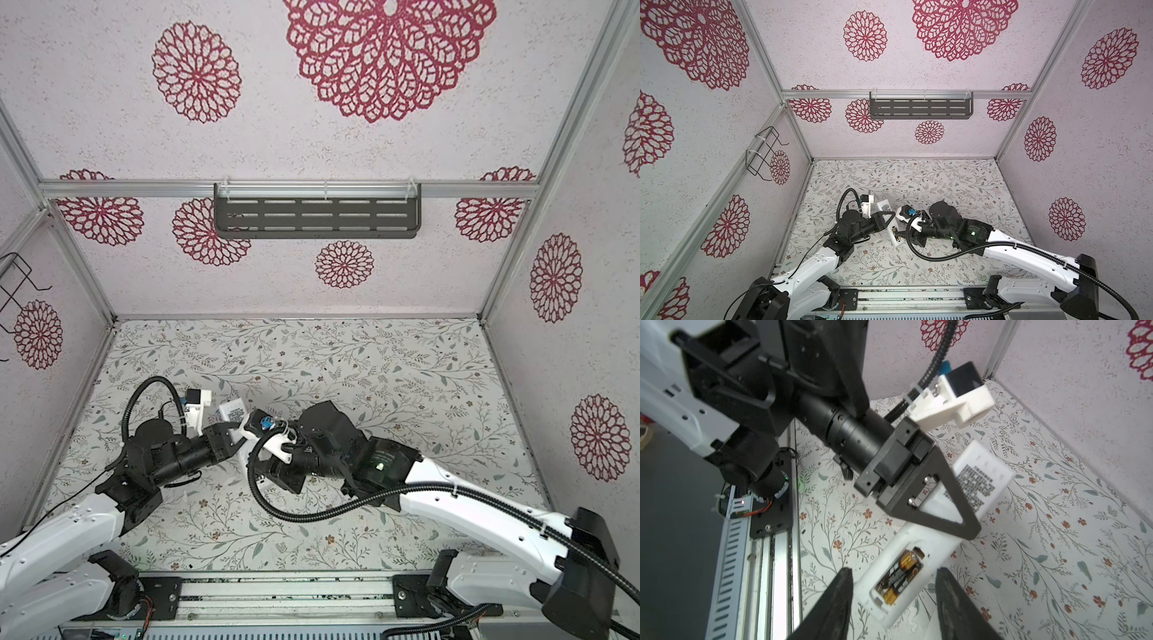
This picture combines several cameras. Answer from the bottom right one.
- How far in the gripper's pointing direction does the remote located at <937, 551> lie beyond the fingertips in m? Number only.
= 0.053
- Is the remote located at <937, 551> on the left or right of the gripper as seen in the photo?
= right
